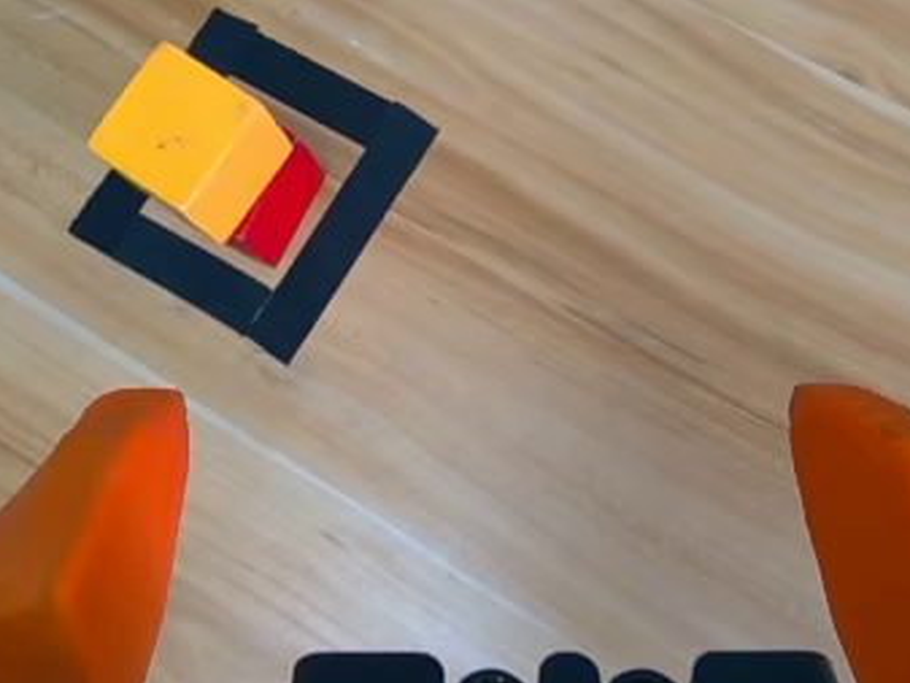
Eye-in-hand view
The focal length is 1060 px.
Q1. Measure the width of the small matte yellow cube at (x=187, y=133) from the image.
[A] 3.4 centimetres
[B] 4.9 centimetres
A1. [B] 4.9 centimetres

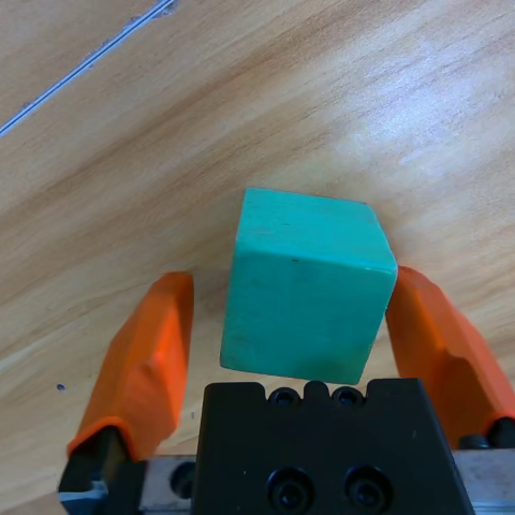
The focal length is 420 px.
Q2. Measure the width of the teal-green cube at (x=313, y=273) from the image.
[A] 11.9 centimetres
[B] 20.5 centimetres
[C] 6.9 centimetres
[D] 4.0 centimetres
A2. [D] 4.0 centimetres

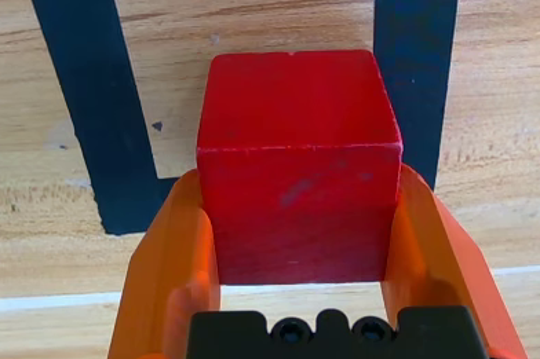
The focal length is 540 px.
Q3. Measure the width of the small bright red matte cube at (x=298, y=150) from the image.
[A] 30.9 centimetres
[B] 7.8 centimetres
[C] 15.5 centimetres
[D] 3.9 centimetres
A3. [D] 3.9 centimetres

